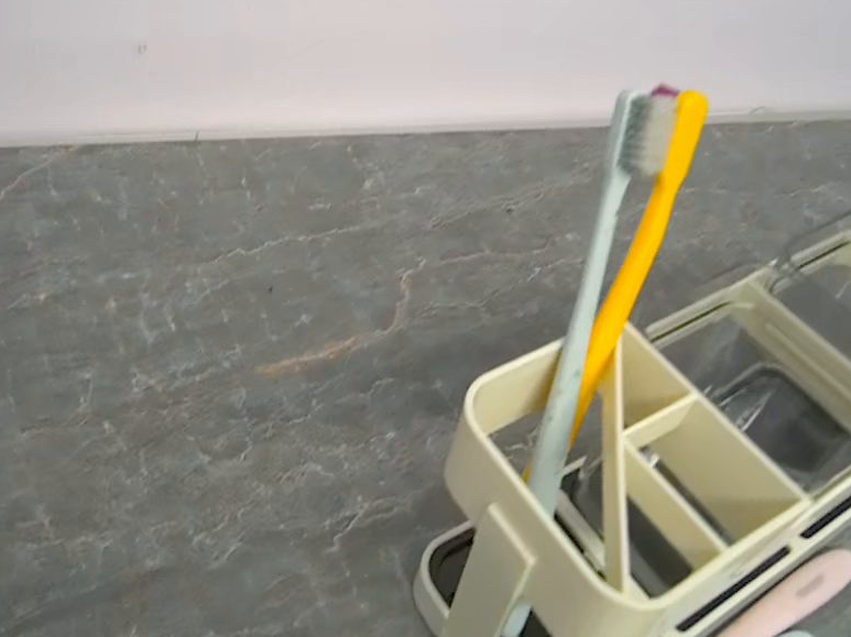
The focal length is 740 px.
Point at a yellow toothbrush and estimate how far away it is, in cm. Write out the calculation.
Position in the image: (694, 107)
Endpoints: (573, 433), (698, 93)
Size in the image = sqrt((698 - 573)^2 + (433 - 93)^2) = 362 px
Real size ≈ 10.4 cm
Depth = focal length * real size / size in the image = 740 * 10.4 / 362 = 21.3 cm
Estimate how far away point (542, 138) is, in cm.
52.5
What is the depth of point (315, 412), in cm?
35.6
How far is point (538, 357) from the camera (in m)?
0.235
